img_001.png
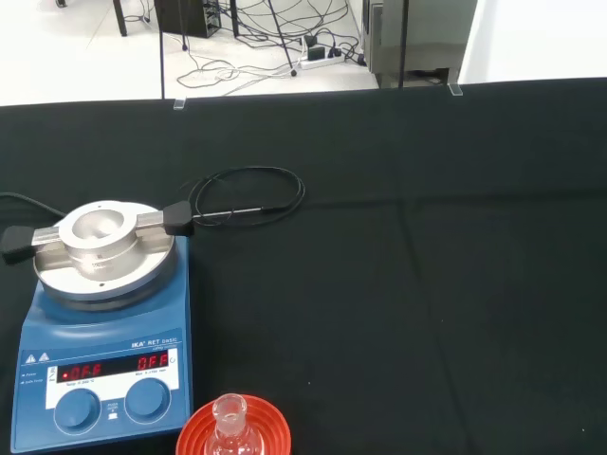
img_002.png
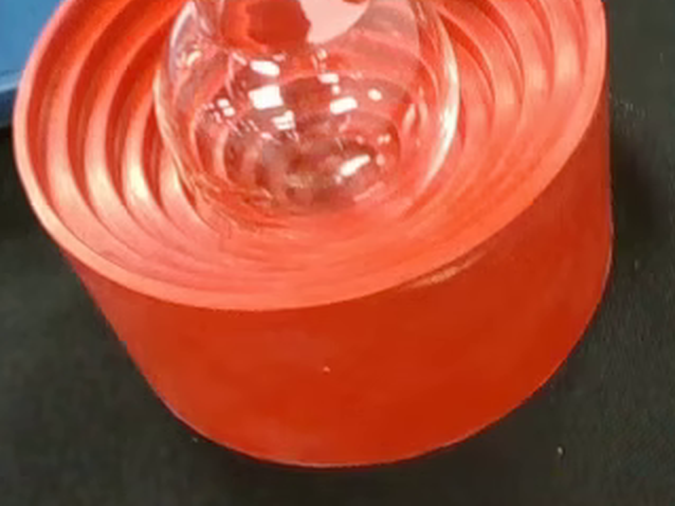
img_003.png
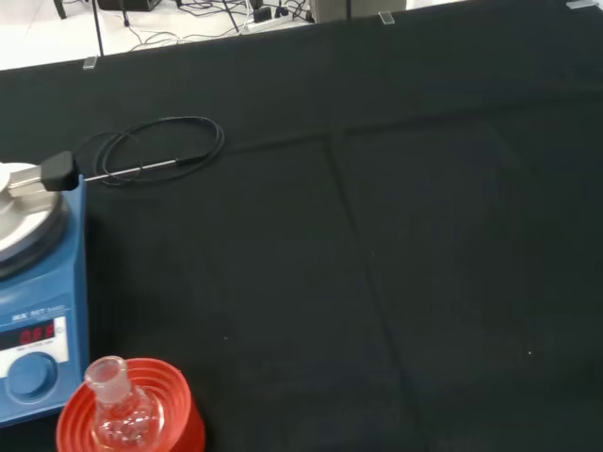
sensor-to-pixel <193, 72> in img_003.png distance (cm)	88.9
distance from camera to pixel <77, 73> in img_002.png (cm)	21.4
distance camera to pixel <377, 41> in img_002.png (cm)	19.8
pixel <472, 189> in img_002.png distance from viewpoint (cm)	19.5
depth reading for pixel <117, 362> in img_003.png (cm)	38.9
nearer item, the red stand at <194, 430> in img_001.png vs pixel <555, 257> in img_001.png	red stand at <194, 430> in img_001.png
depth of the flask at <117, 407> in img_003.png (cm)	39.9
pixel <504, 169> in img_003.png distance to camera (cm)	65.8
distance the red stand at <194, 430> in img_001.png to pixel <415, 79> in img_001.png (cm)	224.8
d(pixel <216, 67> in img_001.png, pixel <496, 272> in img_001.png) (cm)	232.1
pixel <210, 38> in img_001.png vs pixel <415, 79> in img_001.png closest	pixel <415, 79> in img_001.png
